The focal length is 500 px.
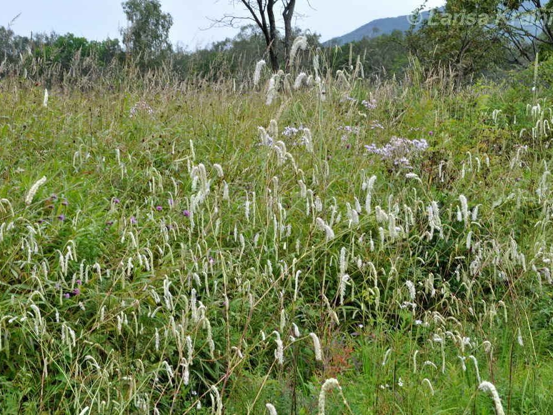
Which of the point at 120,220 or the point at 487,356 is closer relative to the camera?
the point at 487,356

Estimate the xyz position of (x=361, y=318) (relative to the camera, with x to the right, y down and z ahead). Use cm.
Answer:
(49, 64, 291)

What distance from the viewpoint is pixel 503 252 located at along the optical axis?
2597 millimetres

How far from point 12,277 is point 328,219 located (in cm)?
198

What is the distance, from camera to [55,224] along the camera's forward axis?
280 cm

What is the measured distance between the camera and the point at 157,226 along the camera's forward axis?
3.05m

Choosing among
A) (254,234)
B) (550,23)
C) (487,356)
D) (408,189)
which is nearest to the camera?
(487,356)

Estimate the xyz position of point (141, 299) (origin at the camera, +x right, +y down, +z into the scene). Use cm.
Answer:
(-58, 40, 217)

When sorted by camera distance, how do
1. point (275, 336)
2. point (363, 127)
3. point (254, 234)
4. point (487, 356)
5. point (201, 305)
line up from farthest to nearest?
point (363, 127), point (254, 234), point (275, 336), point (487, 356), point (201, 305)

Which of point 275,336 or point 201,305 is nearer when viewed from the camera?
point 201,305

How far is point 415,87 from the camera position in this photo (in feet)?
24.0

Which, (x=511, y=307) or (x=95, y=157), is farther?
(x=95, y=157)

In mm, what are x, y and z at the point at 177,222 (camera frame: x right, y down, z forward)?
(-621, 92, 3145)

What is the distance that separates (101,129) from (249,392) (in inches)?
130

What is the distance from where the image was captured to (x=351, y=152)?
4.93m

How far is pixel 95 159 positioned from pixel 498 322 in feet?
10.3

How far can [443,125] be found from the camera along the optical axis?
5.31 m

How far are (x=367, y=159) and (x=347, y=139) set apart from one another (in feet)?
1.81

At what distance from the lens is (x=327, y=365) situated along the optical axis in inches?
77.6

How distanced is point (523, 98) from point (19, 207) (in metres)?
6.40

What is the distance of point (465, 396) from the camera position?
191 cm

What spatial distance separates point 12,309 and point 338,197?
7.20ft

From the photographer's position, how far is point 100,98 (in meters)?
5.67
